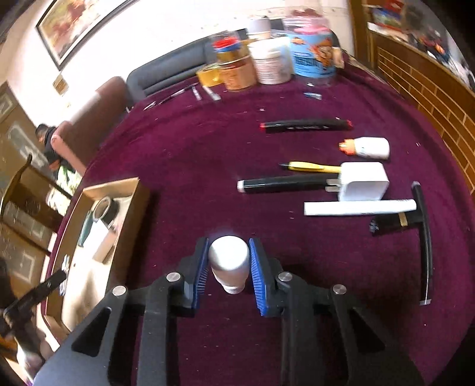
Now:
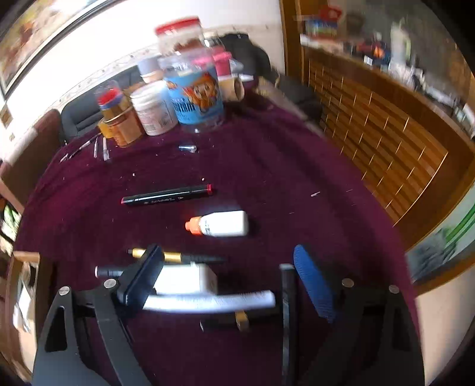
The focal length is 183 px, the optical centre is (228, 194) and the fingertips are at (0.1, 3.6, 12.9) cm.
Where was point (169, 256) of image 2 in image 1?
[330, 169]
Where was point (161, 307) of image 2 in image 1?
[332, 211]
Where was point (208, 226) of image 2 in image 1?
[363, 145]
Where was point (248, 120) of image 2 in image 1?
[358, 84]
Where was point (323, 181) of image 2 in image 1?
[423, 136]
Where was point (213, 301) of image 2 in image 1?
[379, 204]
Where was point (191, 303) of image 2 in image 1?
[362, 206]
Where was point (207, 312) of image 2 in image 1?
[374, 213]
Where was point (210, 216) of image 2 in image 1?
[361, 138]
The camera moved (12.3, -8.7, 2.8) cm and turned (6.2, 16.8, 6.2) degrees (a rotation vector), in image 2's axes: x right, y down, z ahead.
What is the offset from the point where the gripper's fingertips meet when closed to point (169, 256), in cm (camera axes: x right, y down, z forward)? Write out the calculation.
Same point in image 1: (330, 169)
Lens distortion: too large to triangulate
Depth ≈ 18.7 cm
Right of the camera ≈ -6.5 cm
Down from the camera ≈ 6.9 cm
From the fingertips = (right, down, depth) - fingertips = (-6.5, 6.9, 18.7) - (0.1, 3.6, 12.9) = (-6.6, 3.3, 5.8) cm
Between the fingers? no
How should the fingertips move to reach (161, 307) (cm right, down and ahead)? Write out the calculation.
Same point in image 1: (332, 211)
Lens distortion: too large to triangulate
Depth ≈ 15.1 cm
Right of the camera ≈ -6.8 cm
Down from the camera ≈ 11.5 cm
From the fingertips = (right, down, depth) - fingertips = (-6.8, 11.5, 15.1) - (0.1, 3.6, 12.9) = (-6.9, 7.9, 2.2) cm
Between the fingers? no
